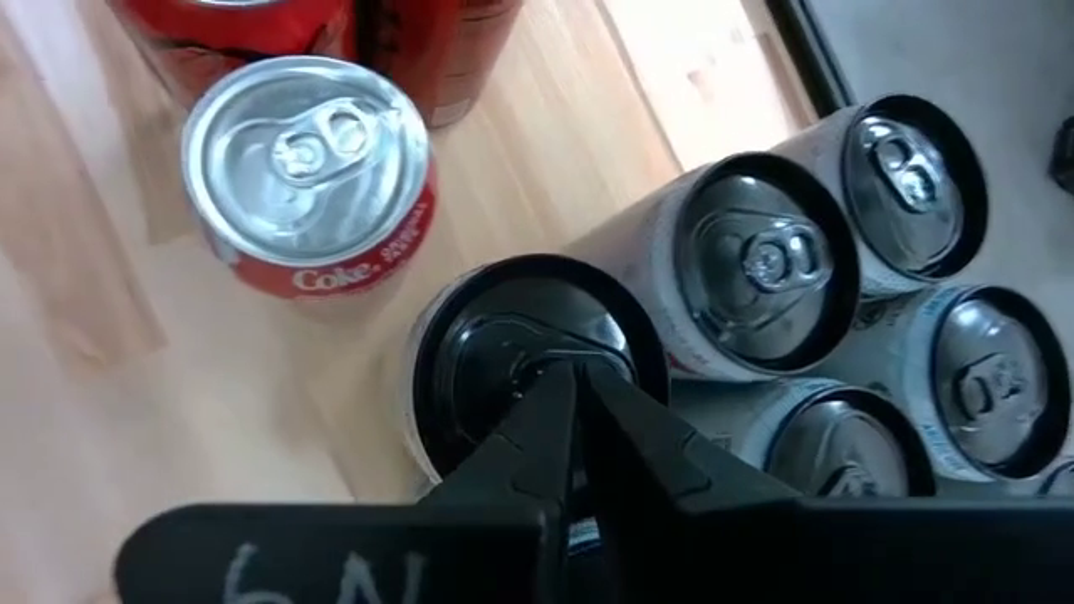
Compared to 1 in, is the silver lid near (304, 133) wider?
yes
Depth to the red can near (203, 36), please.
5.3 in
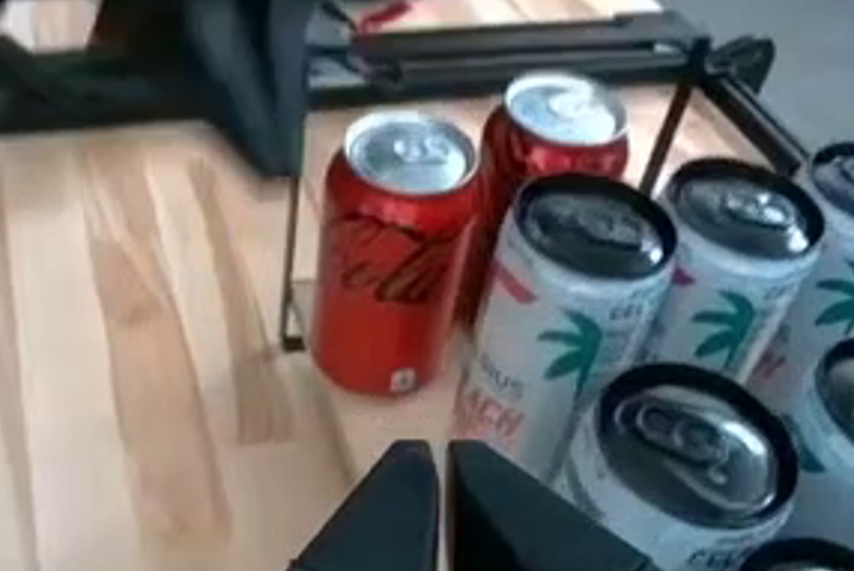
Depth to the slim energy drink can near (586, 252), please.
12.1 in
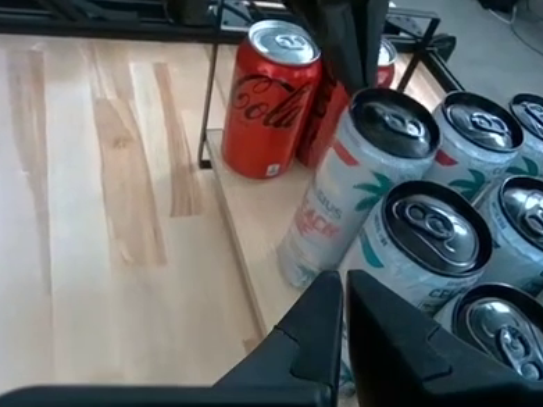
Depth to the red aluminium cola can near (278, 67), please.
12.3 in
